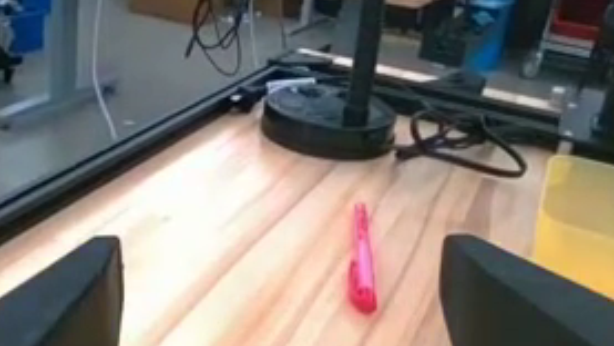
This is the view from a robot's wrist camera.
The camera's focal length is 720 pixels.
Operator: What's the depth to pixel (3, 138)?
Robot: 2.656 metres, roughly.
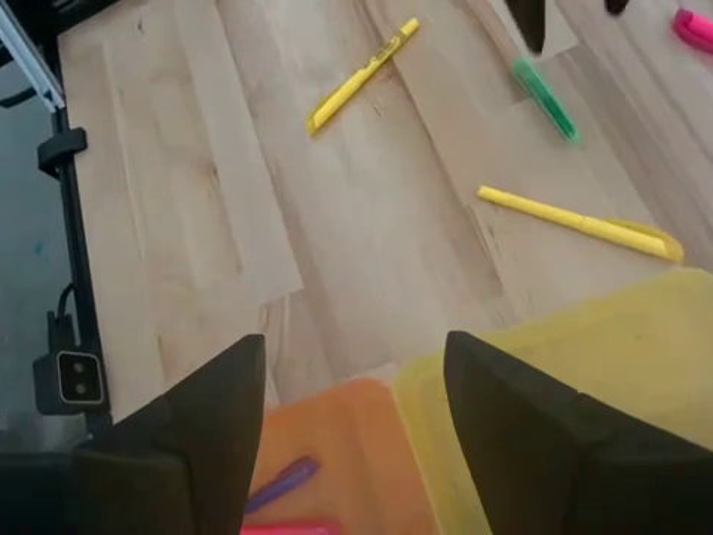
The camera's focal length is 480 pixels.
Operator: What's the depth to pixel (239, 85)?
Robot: 0.459 metres, roughly.
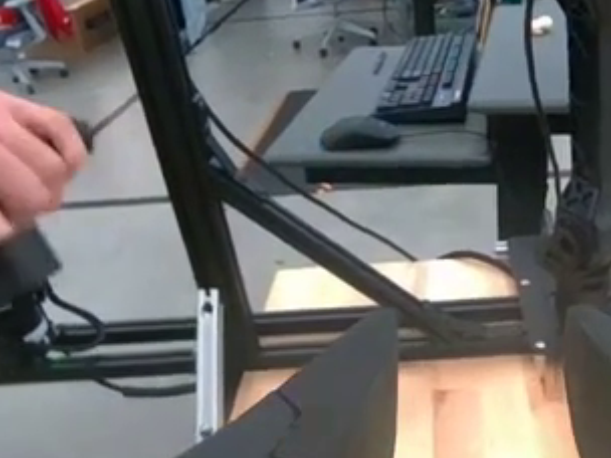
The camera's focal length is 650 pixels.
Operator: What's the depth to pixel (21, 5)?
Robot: 4.929 metres, roughly.
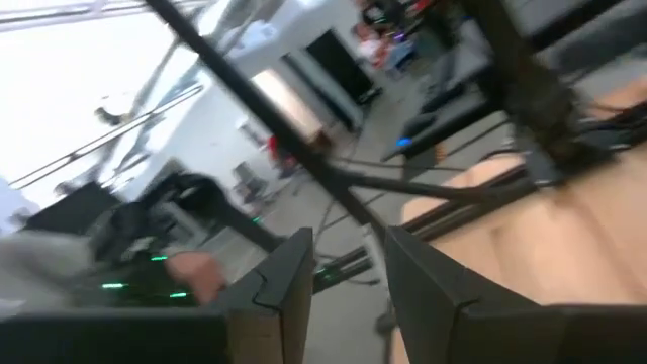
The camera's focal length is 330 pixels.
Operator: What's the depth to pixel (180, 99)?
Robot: 4.928 metres, roughly.
